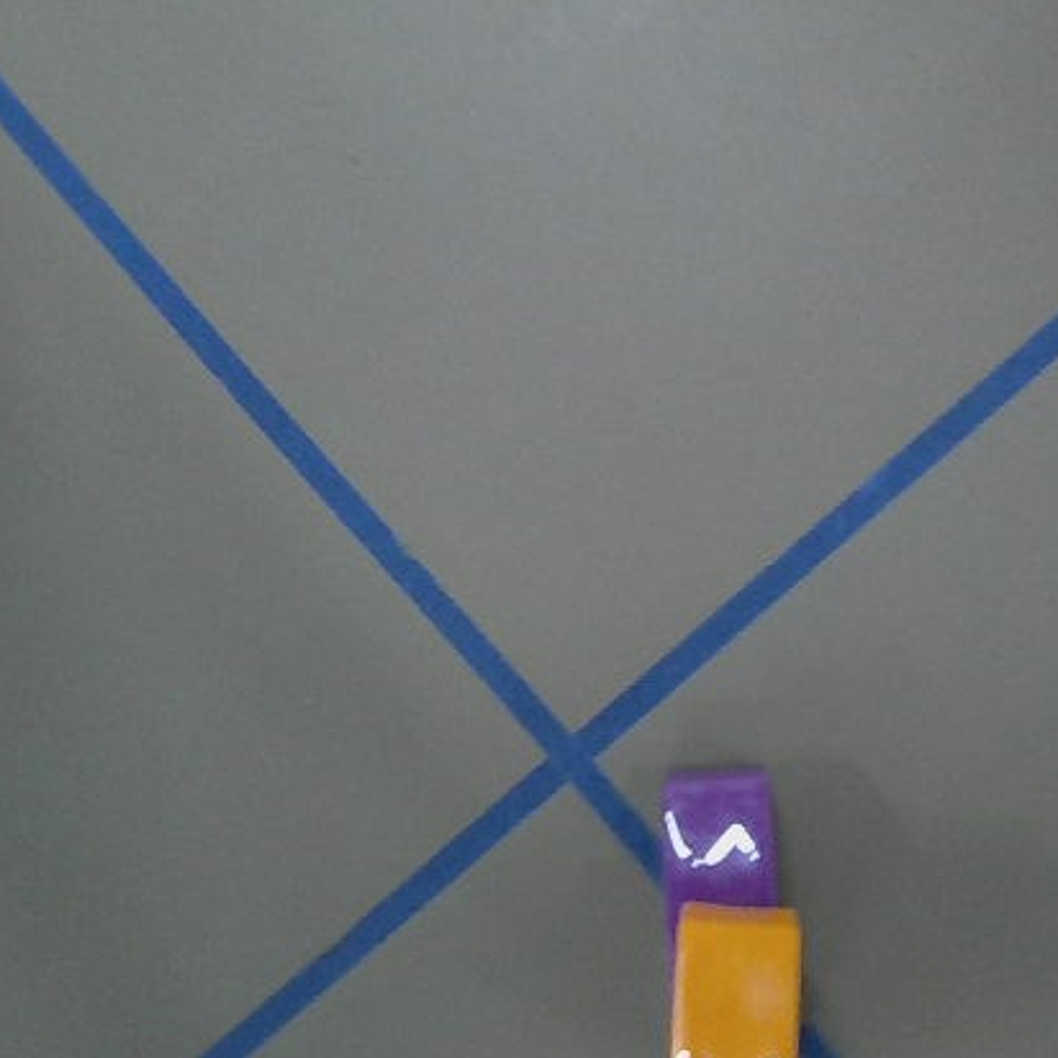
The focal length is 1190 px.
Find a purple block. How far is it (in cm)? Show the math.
Position in the image: (717, 810)
Endpoints: (662, 856), (775, 847)
Span in the image = √((775 - 662)² + (856 - 847)²) = 113 px
Real span ≈ 3.5 cm
Distance from the camera = focal length · real span / span in the image = 1190 · 3.5 / 113 = 36.9 cm
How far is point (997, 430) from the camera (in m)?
0.383
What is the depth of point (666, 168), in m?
0.391
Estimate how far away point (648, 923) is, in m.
0.384
